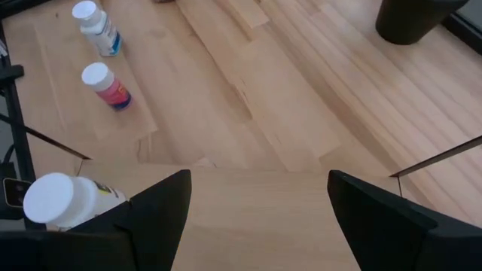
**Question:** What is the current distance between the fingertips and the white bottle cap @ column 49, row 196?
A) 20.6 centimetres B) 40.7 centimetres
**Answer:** A

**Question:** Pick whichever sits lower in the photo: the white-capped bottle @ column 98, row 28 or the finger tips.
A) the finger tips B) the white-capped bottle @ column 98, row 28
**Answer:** A

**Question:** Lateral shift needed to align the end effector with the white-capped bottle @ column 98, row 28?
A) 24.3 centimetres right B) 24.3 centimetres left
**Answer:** B

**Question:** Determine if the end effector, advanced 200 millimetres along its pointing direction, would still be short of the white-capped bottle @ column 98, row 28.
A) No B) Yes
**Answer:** B

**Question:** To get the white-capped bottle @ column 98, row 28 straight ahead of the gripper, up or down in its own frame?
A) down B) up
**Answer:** B

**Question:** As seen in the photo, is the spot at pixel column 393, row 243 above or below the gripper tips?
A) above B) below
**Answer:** B

